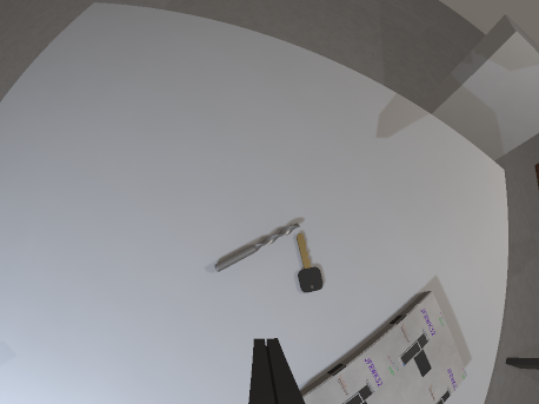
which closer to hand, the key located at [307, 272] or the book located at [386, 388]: the key
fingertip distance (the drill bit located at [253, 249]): 14 centimetres
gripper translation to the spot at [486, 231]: 34 centimetres right / 0 centimetres up / 19 centimetres forward
